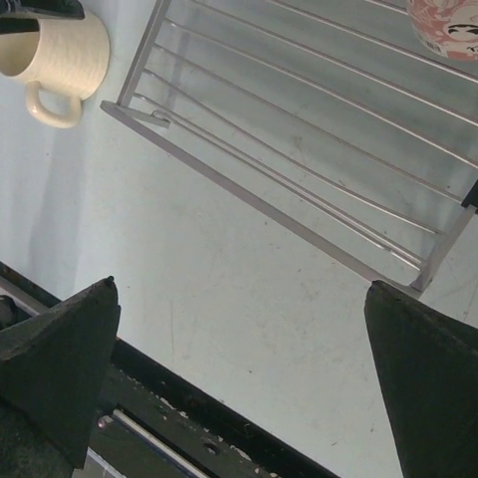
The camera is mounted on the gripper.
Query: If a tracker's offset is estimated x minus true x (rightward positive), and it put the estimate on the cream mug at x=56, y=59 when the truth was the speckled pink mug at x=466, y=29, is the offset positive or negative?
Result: negative
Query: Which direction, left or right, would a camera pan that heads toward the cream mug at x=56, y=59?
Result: left
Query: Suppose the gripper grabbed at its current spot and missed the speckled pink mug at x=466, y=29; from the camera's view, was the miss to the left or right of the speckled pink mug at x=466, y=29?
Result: left
